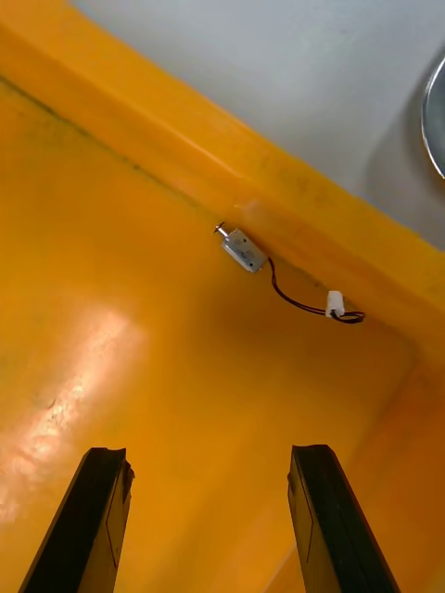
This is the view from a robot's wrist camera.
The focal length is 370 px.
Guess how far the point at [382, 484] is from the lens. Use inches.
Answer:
6.6
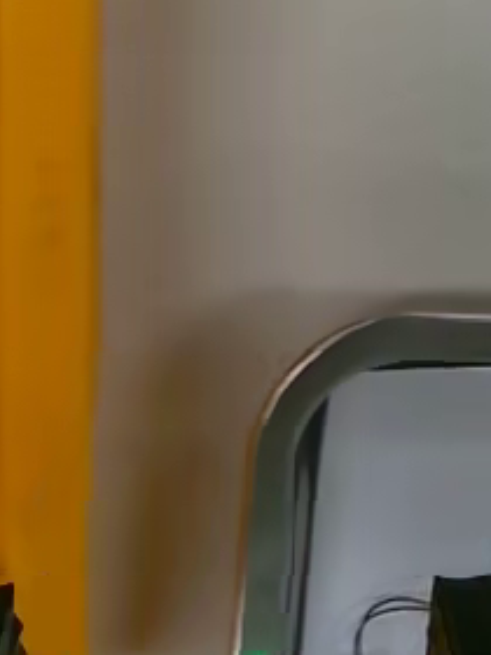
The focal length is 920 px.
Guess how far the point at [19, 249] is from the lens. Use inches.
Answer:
6.4
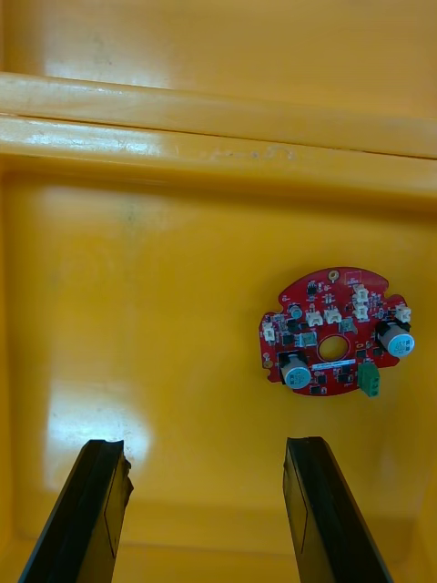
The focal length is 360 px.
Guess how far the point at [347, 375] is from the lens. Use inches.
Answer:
9.1
